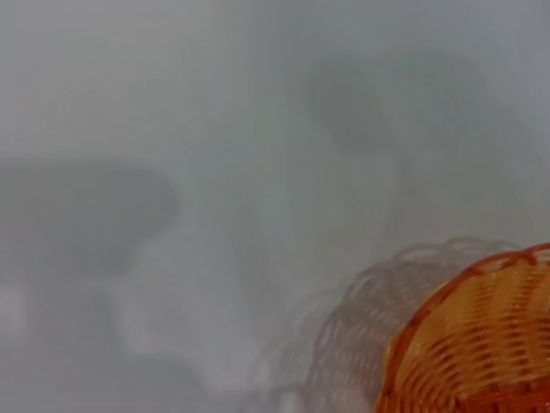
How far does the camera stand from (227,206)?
9.66 inches

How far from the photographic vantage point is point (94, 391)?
0.688 ft

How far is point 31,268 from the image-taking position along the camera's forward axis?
214 millimetres

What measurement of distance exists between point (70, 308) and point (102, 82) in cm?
10.2

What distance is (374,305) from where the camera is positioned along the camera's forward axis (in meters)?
0.26

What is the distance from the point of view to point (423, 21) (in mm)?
310

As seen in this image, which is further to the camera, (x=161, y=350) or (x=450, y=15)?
(x=450, y=15)

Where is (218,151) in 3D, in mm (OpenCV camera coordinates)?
(-24, -28, 251)

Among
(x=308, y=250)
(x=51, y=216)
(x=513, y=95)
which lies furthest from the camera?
(x=513, y=95)

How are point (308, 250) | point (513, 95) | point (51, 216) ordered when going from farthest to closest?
point (513, 95) > point (308, 250) > point (51, 216)

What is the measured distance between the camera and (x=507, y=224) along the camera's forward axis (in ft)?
0.96

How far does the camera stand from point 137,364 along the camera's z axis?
8.53 inches

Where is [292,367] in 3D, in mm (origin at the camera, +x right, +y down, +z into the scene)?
(10, 72, 236)

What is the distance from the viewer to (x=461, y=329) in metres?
0.24

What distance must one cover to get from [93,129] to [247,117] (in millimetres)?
73

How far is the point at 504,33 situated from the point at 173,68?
211 mm

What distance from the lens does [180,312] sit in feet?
0.74

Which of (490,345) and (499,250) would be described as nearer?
(490,345)

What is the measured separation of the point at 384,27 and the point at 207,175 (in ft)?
0.46

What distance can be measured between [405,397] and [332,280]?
0.06 meters

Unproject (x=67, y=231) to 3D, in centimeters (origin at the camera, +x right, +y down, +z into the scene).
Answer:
(-8.5, 0.9, 22.1)

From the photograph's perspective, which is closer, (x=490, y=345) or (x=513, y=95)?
(x=490, y=345)

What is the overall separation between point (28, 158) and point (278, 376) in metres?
0.14
